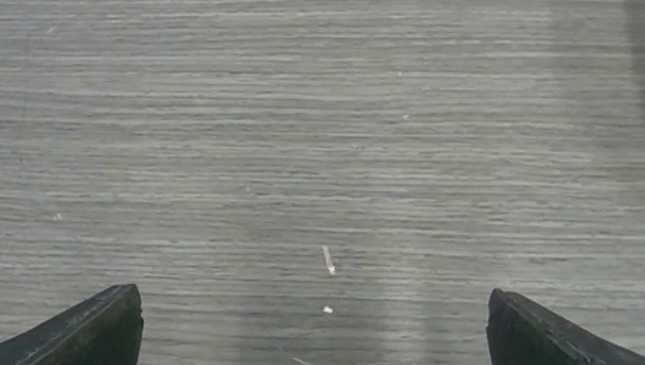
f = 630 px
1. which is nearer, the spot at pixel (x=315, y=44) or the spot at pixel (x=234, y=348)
The spot at pixel (x=234, y=348).
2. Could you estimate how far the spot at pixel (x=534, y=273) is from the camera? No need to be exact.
21 cm.
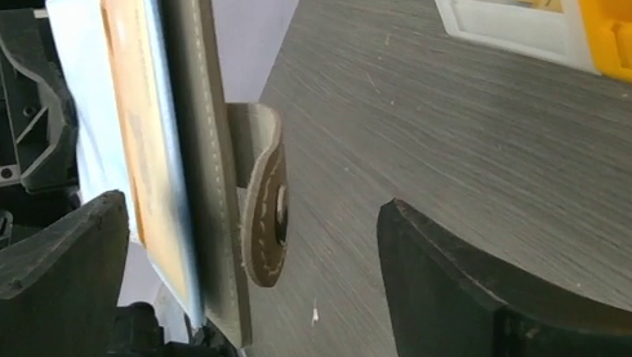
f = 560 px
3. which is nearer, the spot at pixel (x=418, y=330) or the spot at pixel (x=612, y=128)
The spot at pixel (x=418, y=330).
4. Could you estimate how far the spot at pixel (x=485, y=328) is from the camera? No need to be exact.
8 cm.
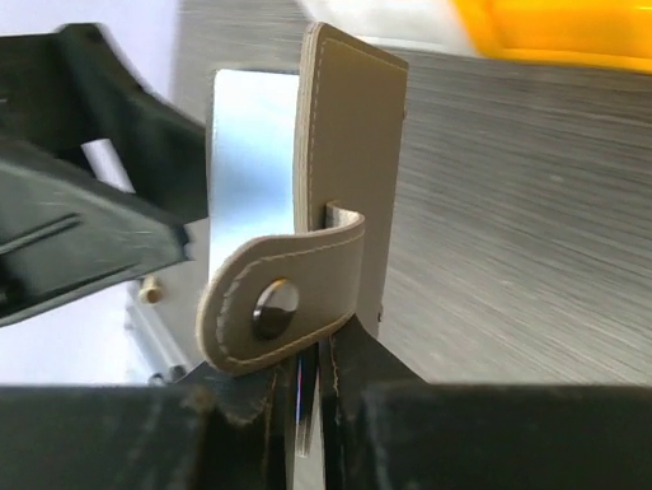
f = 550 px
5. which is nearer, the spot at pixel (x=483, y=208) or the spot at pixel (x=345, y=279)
The spot at pixel (x=345, y=279).
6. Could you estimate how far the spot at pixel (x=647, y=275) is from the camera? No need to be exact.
20 cm.
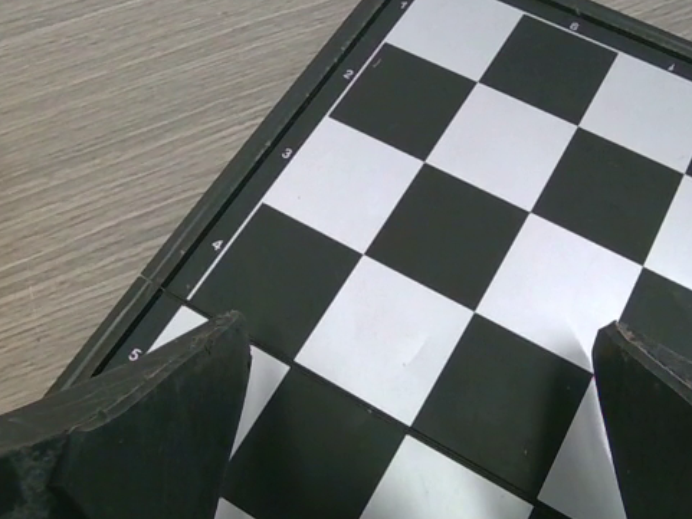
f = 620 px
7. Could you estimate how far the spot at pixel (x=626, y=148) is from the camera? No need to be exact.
18 cm.
